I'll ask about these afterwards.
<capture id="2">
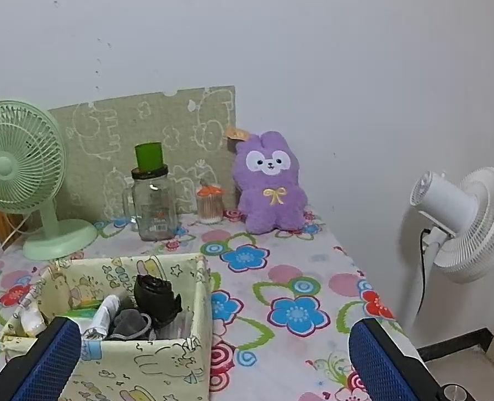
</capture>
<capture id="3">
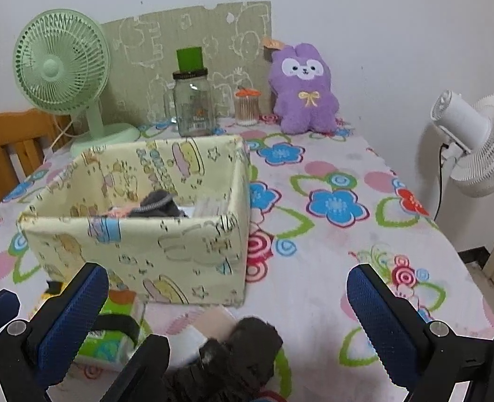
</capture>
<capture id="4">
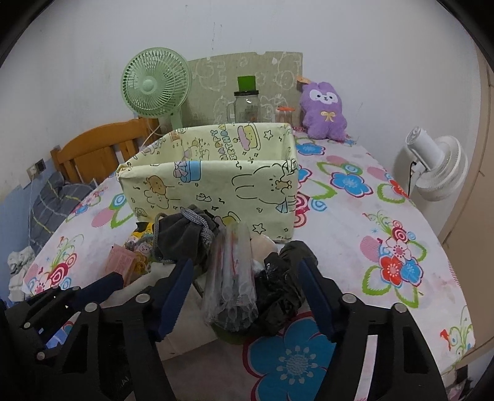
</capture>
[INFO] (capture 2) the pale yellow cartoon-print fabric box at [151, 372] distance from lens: 25.4 cm
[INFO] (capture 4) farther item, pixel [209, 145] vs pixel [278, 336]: pixel [209, 145]
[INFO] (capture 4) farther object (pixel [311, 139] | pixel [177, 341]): pixel [311, 139]
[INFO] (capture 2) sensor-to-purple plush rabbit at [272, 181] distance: 66.3 cm
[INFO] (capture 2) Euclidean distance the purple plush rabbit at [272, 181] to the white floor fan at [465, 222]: 46.4 cm
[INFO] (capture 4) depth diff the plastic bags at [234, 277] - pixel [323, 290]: 4.3 cm
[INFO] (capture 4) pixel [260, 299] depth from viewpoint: 12.7 cm
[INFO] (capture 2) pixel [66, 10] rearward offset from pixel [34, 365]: 52.3 cm
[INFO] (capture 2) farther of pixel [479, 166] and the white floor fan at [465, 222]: pixel [479, 166]
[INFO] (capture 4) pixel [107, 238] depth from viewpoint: 23.4 cm
